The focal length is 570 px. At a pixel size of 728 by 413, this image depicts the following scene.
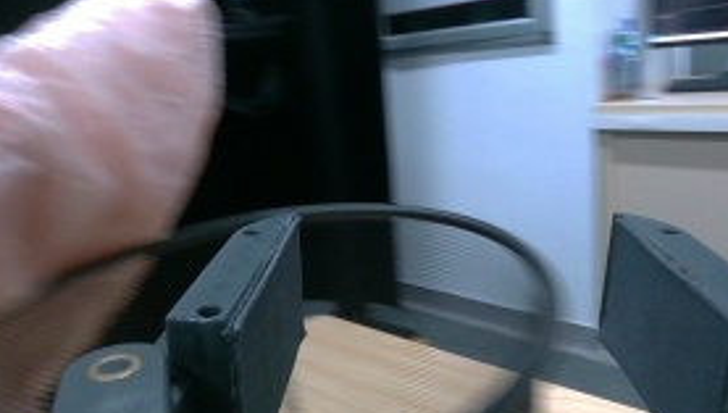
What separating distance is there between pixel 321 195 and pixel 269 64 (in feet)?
1.380

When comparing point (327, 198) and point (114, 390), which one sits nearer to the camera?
point (114, 390)

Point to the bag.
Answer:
[22,167]

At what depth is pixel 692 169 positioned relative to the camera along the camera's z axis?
1373 millimetres

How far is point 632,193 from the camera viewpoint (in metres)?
1.503

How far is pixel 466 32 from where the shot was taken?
1667mm

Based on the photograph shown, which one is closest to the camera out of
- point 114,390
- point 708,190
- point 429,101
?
point 114,390

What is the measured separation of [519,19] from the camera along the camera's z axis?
60.89 inches

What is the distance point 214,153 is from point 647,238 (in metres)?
1.663

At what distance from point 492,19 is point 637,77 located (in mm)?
429

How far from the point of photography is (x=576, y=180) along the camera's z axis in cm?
157.2

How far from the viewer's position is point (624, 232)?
90 millimetres

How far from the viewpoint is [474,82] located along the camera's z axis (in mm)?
1709

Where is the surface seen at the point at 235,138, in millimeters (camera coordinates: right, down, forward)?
(-372, -199, 1707)

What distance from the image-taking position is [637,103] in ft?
4.782

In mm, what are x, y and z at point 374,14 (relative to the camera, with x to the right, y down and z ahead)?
(34, -558, 1676)
